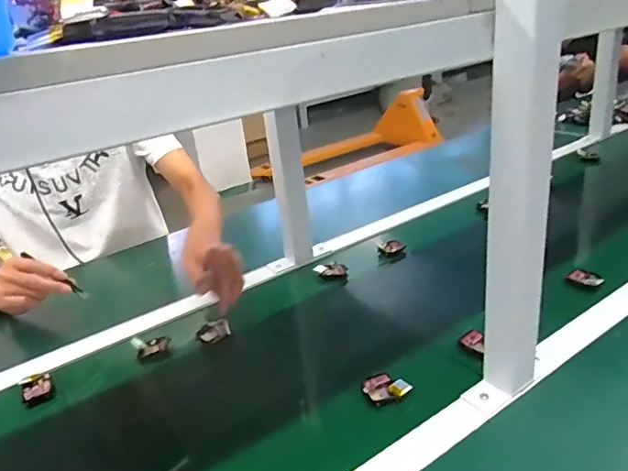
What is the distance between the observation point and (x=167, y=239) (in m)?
1.116

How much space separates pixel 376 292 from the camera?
870 millimetres

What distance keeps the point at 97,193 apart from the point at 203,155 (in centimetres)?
173.5

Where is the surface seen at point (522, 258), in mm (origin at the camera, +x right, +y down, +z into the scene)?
(205, 23, 508)

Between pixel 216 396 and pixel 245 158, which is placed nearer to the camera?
pixel 216 396

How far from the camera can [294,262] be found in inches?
35.02

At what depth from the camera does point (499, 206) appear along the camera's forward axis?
0.496 metres

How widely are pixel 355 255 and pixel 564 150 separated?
744 millimetres

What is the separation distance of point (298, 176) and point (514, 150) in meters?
0.423

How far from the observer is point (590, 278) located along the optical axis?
28.91 inches

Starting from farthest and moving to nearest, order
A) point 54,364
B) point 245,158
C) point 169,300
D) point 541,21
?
point 245,158 → point 169,300 → point 54,364 → point 541,21

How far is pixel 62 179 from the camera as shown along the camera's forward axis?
3.154 feet

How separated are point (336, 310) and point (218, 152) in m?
2.069

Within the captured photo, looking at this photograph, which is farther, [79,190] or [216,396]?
[79,190]

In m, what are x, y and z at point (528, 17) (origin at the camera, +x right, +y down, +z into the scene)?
(0.172, -0.175, 0.410)

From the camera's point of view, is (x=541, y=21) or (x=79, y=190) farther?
(x=79, y=190)

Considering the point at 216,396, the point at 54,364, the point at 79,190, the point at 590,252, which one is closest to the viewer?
the point at 54,364

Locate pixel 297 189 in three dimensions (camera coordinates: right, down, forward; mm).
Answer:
(-27, -76, 846)

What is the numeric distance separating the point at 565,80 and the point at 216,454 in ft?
5.039

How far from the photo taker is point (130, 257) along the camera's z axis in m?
1.094

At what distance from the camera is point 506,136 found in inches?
18.22

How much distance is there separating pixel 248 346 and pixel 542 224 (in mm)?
489

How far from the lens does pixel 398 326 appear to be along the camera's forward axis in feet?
2.304
